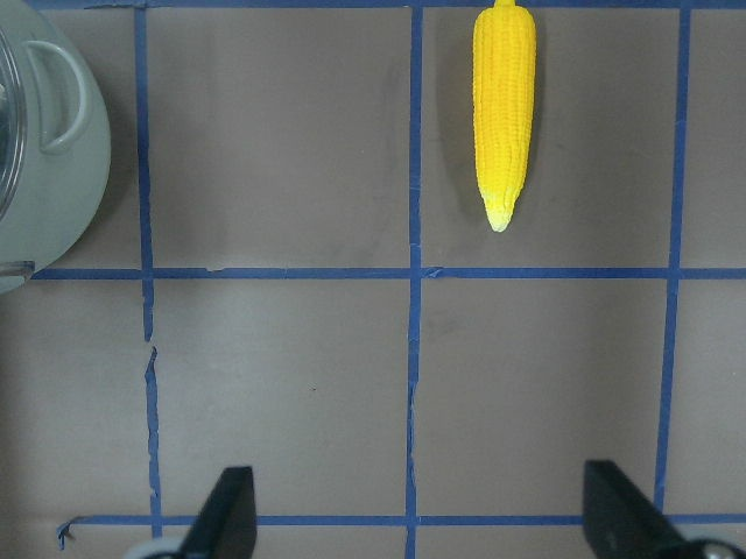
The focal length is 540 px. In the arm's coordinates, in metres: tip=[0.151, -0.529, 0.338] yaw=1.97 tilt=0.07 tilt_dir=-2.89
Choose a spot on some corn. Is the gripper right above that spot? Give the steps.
Corn: at (504, 28)
Where the gripper would land: (388, 331)
Gap right in the image ≈ 0.097 m
Gap up in the image ≈ 0.247 m
Image right, in the arm's axes = (cos(yaw), sin(yaw)) = (cos(1.97), sin(1.97)) = (-0.389, 0.921)
Image up, in the arm's axes = (-sin(yaw), cos(yaw)) = (-0.921, -0.389)
Move = gap right · image right + gap up · image up = 0.097 · (-0.389, 0.921) + 0.247 · (-0.921, -0.389) = (-0.265, -0.007) m
New position = tip + move = (0.151, -0.529) + (-0.265, -0.007) = (-0.114, -0.536) m
Distance to move = √((-0.265)² + (-0.007)²) = 0.265 m
Lined up (within 0.02 m)? 0.265 ≥ 0.02, so no
